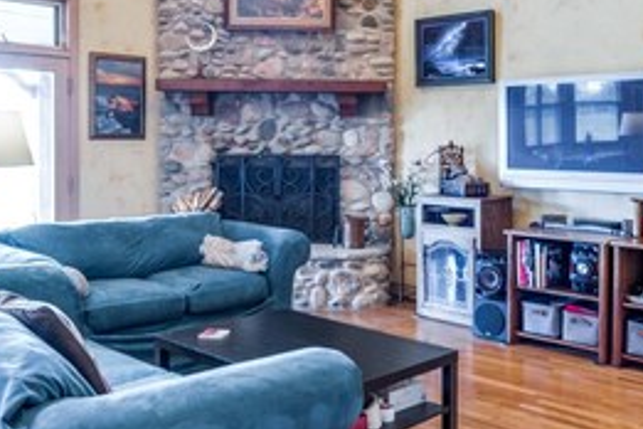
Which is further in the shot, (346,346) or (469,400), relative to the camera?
(469,400)

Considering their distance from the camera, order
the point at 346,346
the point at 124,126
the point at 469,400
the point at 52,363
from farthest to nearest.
the point at 124,126 > the point at 469,400 > the point at 346,346 > the point at 52,363

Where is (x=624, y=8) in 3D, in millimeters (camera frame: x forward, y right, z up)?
(4694, 1997, 1353)

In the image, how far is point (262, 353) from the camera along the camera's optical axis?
10.1 feet

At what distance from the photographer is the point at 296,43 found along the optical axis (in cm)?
615

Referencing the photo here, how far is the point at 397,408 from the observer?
122 inches

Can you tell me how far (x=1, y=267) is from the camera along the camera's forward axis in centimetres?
369

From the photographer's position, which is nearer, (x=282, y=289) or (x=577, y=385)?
(x=577, y=385)

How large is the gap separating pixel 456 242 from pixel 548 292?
2.87ft

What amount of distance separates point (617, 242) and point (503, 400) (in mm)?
1202

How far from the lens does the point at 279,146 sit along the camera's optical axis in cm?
628

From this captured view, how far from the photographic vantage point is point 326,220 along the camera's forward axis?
248 inches

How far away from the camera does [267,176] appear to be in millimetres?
6279

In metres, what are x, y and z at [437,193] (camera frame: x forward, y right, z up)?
(5.72, 0.90, 0.17)

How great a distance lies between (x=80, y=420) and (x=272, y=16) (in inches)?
192

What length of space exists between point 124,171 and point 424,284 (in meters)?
2.52

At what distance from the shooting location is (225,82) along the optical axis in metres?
5.96

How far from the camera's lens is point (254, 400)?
1868 millimetres

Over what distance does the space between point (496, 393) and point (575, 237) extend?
115 cm

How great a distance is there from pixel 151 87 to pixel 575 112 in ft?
11.0

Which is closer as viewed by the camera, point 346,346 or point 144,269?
point 346,346

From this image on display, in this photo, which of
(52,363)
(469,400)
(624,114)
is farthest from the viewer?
(624,114)

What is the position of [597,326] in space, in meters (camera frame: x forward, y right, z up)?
(4.40, 1.66, -0.67)
